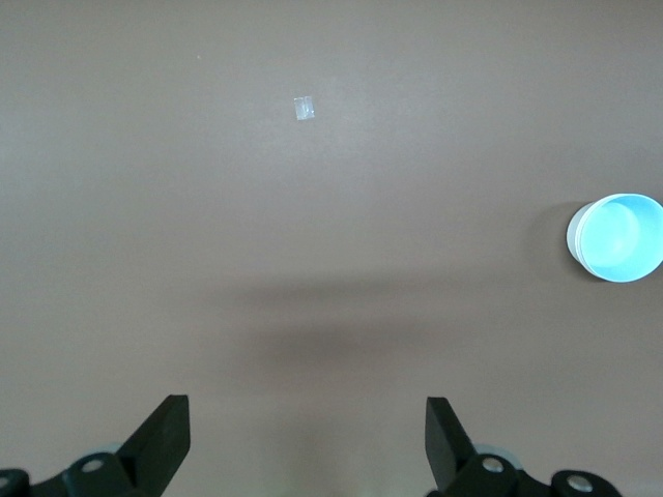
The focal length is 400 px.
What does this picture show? It shows a robot gripper's view of a mostly bare greyish surface with a light-blue cup or bowl on the right and a small pale patch near the top.
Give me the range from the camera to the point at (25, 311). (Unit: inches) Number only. 23.8
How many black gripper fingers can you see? There are two black gripper fingers.
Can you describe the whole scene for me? A plain greyish-beige surface fills the view, with soft shadows across its middle. A round container with a white outside and a light-blue inside sits at the right edge, and a small shiny, pale square patch lies near the top. Two black gripper fingers reach in from the bottom corners.
